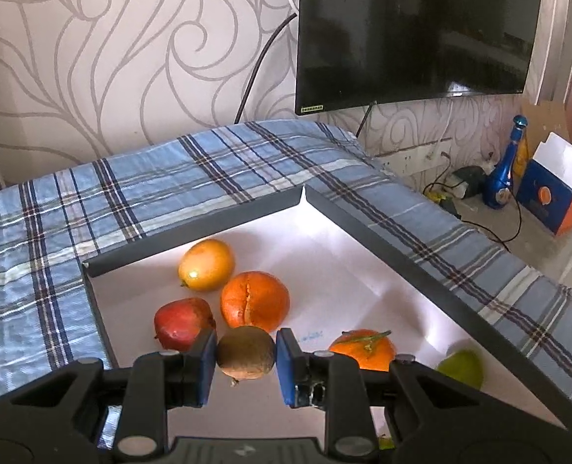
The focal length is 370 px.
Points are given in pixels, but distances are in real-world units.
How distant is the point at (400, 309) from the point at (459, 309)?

44 mm

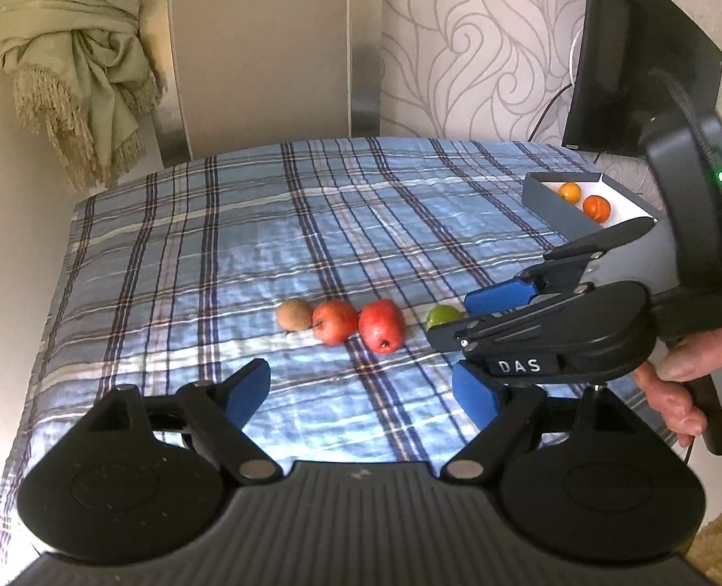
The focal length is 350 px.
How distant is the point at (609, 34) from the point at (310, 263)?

829 mm

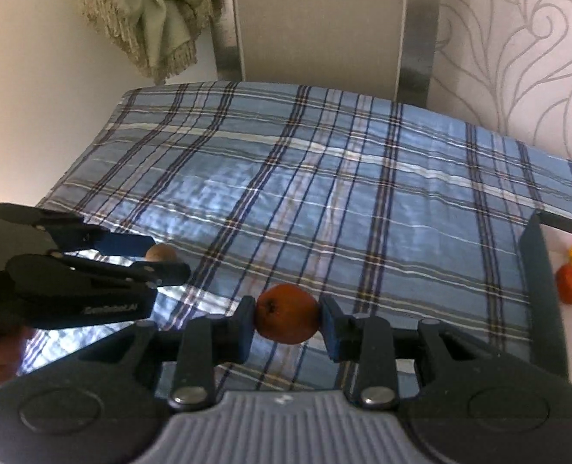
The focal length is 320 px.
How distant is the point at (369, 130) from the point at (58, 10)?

527 mm

